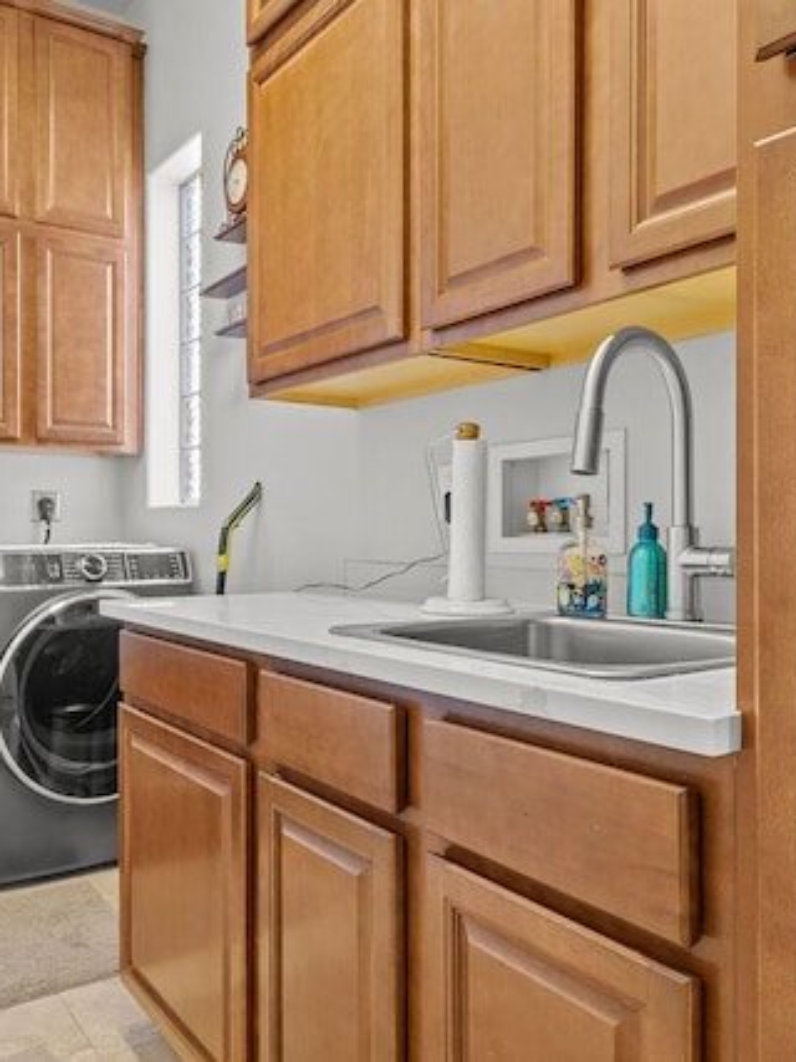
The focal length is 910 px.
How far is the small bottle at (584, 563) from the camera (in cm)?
148.5
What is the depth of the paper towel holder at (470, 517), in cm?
157.8
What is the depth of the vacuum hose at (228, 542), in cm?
268.6
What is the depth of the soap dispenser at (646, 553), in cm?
139.0
